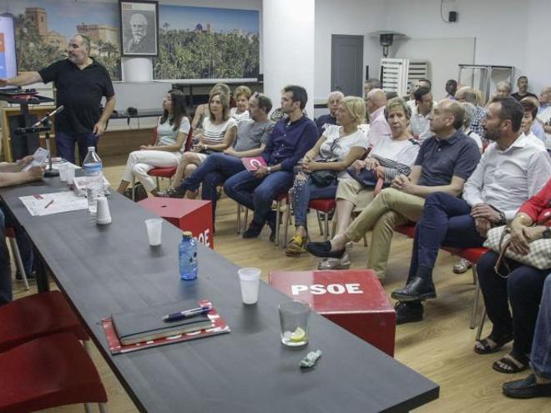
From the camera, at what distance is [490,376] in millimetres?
2733

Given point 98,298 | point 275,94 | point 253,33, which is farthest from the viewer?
point 253,33

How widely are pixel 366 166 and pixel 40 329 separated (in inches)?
106

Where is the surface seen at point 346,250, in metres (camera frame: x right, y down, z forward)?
(0.57, 0.36, 4.61)

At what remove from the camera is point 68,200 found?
3.02 m

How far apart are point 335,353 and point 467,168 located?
7.89ft

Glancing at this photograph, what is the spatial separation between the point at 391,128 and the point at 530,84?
22.4ft

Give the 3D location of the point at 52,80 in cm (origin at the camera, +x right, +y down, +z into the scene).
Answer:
(-191, -108, 505)

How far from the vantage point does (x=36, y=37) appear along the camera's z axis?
29.0 ft

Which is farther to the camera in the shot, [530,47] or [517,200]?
[530,47]

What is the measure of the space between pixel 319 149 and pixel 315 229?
846 millimetres

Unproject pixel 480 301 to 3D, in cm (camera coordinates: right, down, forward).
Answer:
(129, 60, 358)

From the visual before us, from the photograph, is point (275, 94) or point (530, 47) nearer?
point (275, 94)

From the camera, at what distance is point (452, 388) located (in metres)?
2.63

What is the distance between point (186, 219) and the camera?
11.7 ft

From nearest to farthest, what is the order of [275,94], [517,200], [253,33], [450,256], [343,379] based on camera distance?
[343,379] < [517,200] < [450,256] < [275,94] < [253,33]

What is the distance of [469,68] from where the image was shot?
10717 millimetres

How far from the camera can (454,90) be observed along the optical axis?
29.9ft

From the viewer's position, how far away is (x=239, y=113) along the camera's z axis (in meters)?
6.22

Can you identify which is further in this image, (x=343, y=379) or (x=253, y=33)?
(x=253, y=33)

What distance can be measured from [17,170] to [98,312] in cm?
210

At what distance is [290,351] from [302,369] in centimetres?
9

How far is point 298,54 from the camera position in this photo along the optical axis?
6398 millimetres
